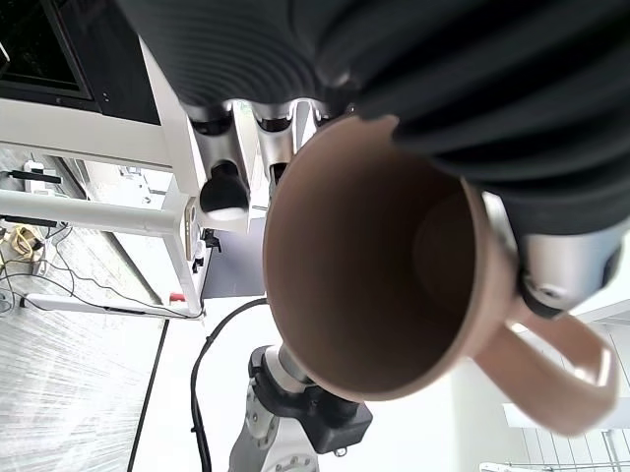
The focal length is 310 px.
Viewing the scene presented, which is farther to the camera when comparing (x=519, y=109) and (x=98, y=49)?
(x=98, y=49)

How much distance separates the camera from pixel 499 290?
8.7cm

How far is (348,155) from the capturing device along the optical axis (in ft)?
0.406

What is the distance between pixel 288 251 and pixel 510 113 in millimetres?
105

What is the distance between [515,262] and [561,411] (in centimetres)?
5.4

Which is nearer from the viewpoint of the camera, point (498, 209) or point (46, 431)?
point (498, 209)

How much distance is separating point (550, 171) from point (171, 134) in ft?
1.596

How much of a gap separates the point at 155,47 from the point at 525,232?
0.105 m

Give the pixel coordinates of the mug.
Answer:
(374, 266)

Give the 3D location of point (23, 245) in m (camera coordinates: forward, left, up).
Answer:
(1.116, 1.085, 0.034)

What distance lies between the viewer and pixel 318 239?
0.147 meters

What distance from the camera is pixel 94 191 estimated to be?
137.9 centimetres

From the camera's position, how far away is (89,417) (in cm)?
181.0

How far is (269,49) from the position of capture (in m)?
0.075

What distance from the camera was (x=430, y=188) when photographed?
152 millimetres

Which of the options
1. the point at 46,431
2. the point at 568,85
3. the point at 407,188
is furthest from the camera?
the point at 46,431

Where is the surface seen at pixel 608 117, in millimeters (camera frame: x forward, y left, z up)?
(44, -42, 20)

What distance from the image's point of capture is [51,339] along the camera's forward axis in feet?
4.620
